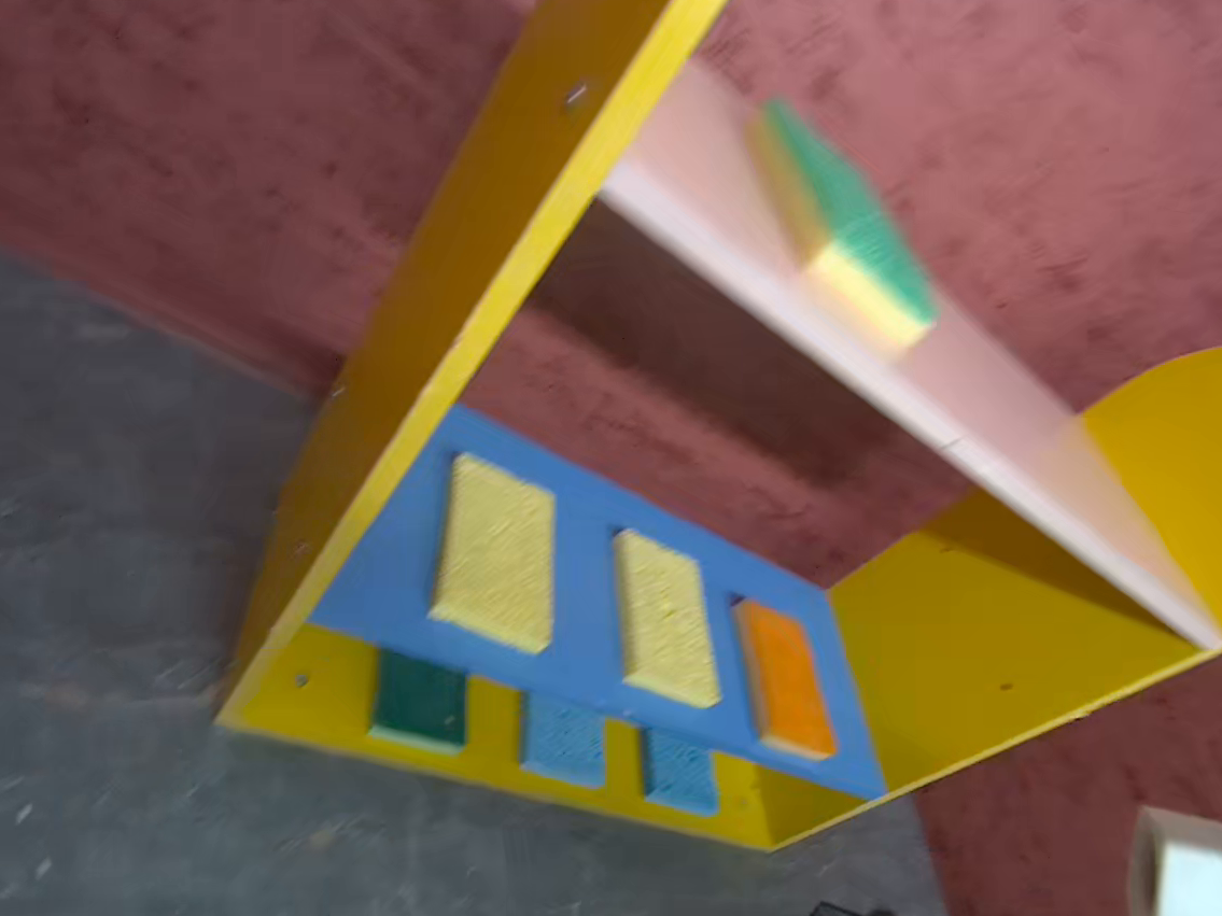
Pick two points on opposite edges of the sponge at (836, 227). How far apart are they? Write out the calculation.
Actual size ≈ 12.9 cm
Edge pixels: (758, 113), (915, 342)
Size in the image = √((915 - 758)² + (342 - 113)²) = 278 px
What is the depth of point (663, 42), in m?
0.204
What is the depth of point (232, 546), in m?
0.535
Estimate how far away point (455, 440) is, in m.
0.522
